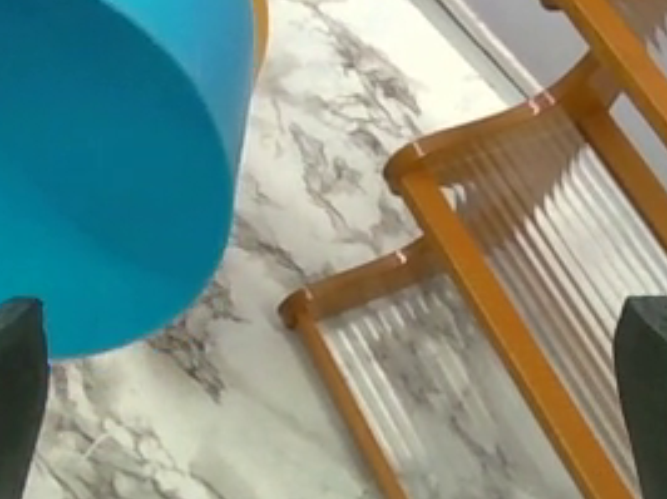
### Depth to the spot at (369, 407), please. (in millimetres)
624 millimetres or so.

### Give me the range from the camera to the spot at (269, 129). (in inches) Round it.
About 28 inches from the camera.

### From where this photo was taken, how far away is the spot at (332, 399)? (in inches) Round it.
The camera is 24 inches from the spot at (332, 399).

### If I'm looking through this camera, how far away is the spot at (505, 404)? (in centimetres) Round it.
I'd say 64 centimetres.

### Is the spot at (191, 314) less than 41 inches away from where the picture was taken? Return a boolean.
True

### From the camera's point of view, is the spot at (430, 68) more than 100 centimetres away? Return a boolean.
False

